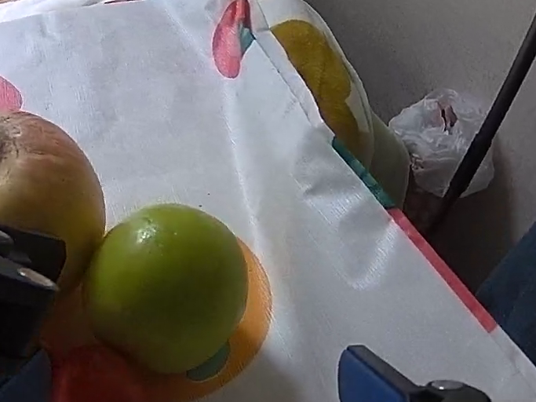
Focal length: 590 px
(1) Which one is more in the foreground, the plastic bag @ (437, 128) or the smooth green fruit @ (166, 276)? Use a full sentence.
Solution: When the plastic bag @ (437, 128) and the smooth green fruit @ (166, 276) are compared by distance to the camera, the closer is the smooth green fruit.
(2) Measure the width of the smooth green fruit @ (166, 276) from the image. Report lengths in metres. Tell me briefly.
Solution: For the smooth green fruit @ (166, 276), the width is 0.049 m.
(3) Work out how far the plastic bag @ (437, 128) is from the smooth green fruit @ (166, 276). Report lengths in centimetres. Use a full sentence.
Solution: Measured in 3D, the distance from the plastic bag @ (437, 128) to the smooth green fruit @ (166, 276) is 67.5 cm.
